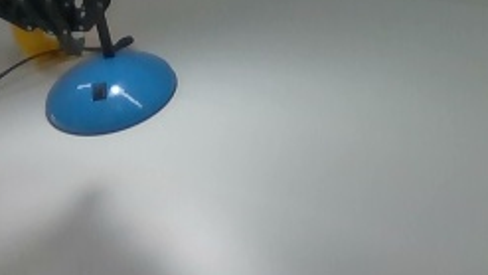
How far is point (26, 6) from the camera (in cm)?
108.6
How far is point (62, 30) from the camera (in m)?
1.123
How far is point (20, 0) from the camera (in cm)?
107.6
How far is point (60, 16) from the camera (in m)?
1.096
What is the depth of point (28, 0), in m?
1.079
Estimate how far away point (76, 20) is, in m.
1.116
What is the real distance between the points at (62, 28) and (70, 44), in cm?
2.8
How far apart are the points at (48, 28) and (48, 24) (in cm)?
0.6
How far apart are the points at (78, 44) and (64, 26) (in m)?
0.037
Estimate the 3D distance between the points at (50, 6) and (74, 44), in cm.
7.1
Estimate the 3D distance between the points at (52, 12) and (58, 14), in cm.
0.6
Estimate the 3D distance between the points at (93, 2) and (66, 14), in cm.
3.9
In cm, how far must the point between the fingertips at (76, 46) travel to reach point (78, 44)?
1.8
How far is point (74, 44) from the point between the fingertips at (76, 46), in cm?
2.1
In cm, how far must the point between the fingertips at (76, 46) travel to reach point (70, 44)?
2.3
